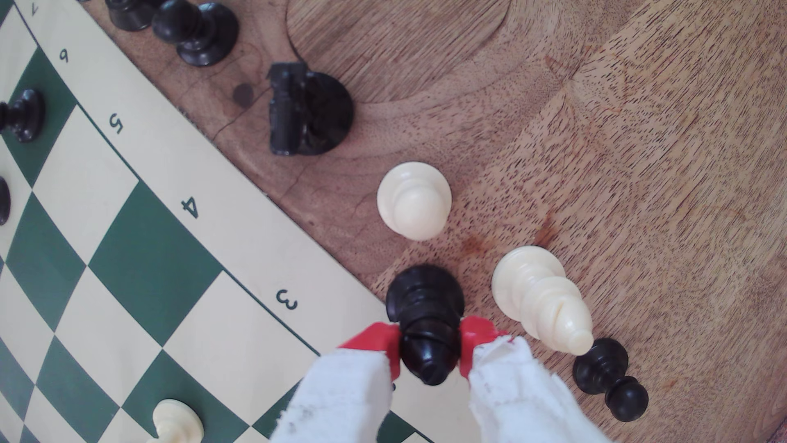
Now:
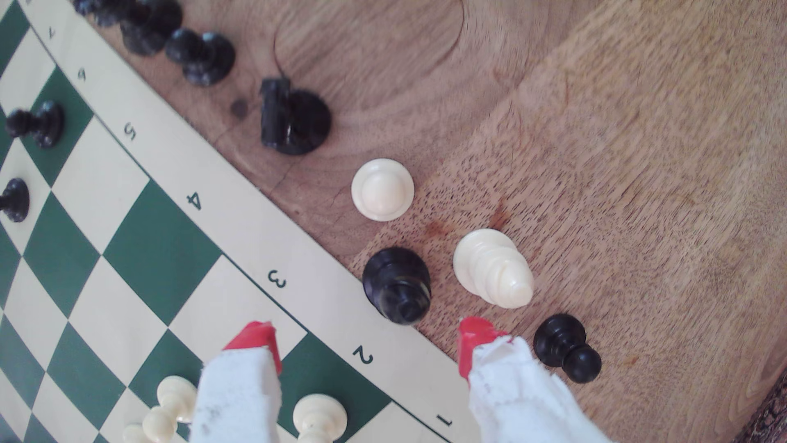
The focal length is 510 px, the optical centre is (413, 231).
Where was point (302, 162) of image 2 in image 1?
[318, 163]
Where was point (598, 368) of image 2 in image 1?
[645, 406]
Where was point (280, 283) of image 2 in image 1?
[291, 305]
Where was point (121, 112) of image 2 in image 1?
[106, 100]
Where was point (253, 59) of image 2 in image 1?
[260, 33]
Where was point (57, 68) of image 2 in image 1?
[38, 50]
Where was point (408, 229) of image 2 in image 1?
[442, 245]
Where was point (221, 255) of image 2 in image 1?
[222, 271]
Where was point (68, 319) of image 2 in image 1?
[54, 333]
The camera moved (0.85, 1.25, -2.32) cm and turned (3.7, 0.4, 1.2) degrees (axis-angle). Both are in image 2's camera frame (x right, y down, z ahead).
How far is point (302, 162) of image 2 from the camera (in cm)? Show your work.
In image 1: (318, 163)
Lens distortion: small
Without the rotation = (318, 163) rotated by (-3.7, -0.4, -1.2) degrees = (314, 198)
Disparity in y = 198 - 162 = 36 px
Pixels from centre = 198 - 231 = -33 px
Depth = (focal length * move down - pixels from centre * move ahead) / disparity = (510 * 1.25 - (-33) * (-2.32)) / 36 = (637.5 - 76.56) / 36 = 560.94 / 36 = 15.6 cm
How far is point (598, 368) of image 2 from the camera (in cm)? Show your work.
In image 1: (645, 406)
Lens distortion: too large to triangulate
Depth by eye ≈ 13.6 cm
